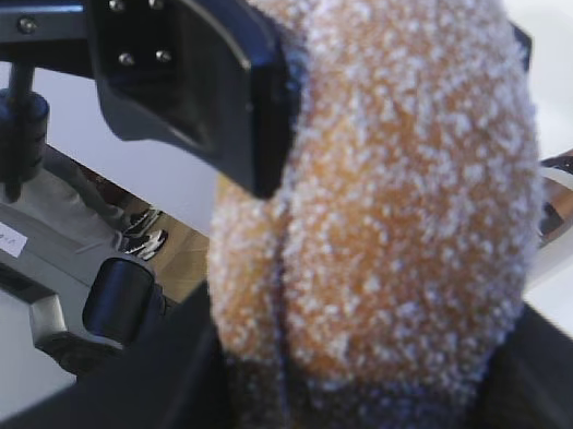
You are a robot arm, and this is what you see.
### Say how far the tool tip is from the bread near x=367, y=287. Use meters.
0.058

